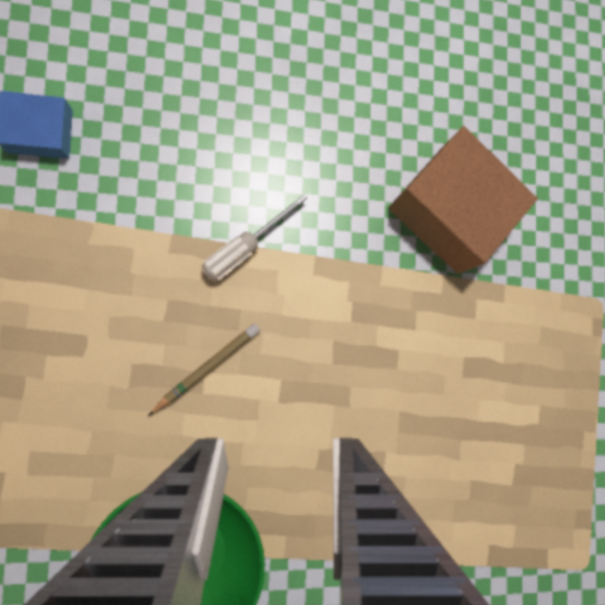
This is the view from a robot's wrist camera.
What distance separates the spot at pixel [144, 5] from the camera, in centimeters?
42.8 centimeters
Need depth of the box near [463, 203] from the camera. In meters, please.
0.391 meters
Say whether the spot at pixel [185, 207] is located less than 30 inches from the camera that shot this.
yes
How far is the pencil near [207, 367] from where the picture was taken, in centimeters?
39.5 centimeters
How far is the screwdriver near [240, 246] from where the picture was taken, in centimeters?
39.9 centimeters
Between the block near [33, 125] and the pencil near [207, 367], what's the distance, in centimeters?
21.9 centimeters
